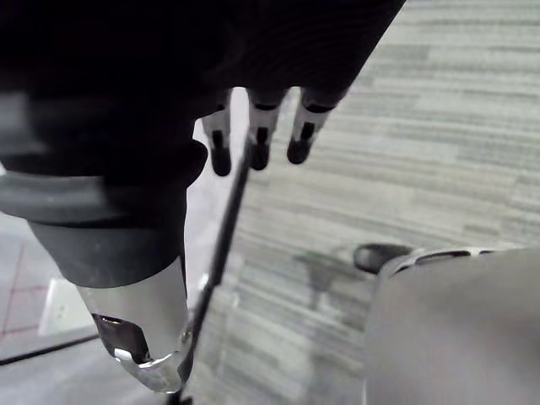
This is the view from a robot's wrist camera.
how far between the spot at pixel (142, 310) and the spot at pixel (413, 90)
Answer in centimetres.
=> ~59.8 centimetres
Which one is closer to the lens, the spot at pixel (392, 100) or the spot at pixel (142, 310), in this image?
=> the spot at pixel (142, 310)
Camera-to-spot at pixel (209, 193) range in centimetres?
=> ~56.2 centimetres
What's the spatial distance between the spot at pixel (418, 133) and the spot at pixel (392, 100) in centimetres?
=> ~8.6 centimetres
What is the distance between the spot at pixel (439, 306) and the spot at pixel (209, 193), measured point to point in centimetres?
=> ~49.6 centimetres
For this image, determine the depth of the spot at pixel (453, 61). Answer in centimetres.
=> ~47.6 centimetres
